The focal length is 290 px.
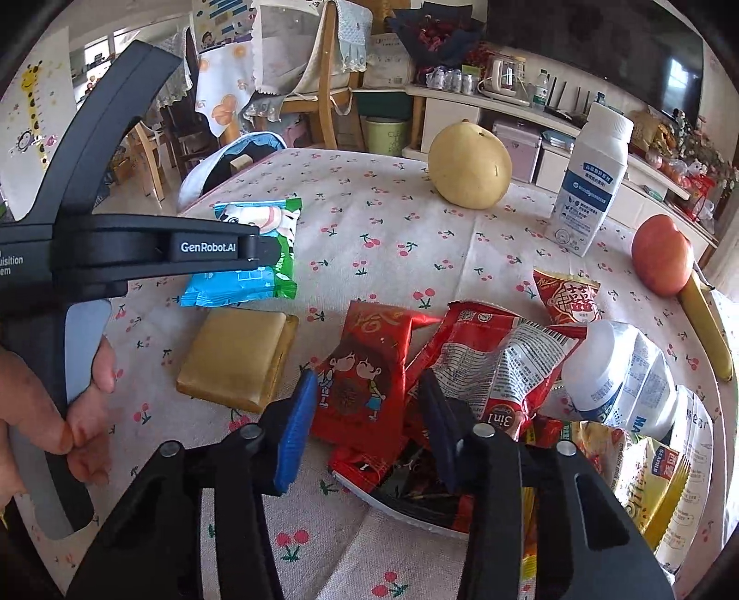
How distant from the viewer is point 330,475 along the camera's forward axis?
0.11 metres

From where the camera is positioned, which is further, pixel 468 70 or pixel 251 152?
pixel 468 70

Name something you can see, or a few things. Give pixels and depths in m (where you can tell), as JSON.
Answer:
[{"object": "red wrapper", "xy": [365, 369], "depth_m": 0.114}, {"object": "crushed white bottle", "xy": [619, 369]}, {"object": "blue wrapper", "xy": [240, 282], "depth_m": 0.154}, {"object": "small red sachet", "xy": [571, 296], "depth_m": 0.139}, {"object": "pear", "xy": [469, 169], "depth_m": 0.209}, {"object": "red-and-silver wrapper", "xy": [499, 360], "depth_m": 0.112}]

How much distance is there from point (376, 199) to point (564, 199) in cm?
17.3

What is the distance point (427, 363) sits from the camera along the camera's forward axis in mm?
139

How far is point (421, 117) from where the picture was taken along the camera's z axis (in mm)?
1101

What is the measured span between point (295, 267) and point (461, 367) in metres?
0.13

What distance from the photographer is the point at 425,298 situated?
17.3 cm

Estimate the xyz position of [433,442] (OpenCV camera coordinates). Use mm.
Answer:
(20, 44, 83)

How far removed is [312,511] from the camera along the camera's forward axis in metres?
0.10

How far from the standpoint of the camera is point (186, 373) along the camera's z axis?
0.422 feet

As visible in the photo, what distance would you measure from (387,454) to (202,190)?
439 millimetres

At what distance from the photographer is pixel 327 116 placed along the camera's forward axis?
1068mm

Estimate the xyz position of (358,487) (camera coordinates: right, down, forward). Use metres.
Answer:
(-0.005, 0.070, 0.093)

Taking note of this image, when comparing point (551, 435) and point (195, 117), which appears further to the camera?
point (195, 117)

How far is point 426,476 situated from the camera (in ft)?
0.31

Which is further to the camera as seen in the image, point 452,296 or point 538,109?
point 538,109

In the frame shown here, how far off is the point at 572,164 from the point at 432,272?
154 millimetres
